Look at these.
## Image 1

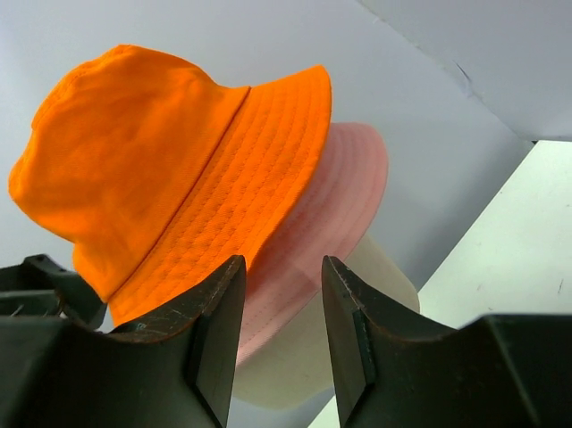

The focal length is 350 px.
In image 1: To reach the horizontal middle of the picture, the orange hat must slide right.
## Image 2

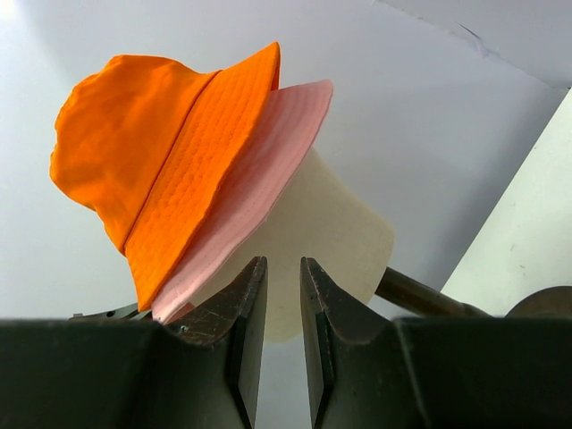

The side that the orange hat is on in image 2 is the left.
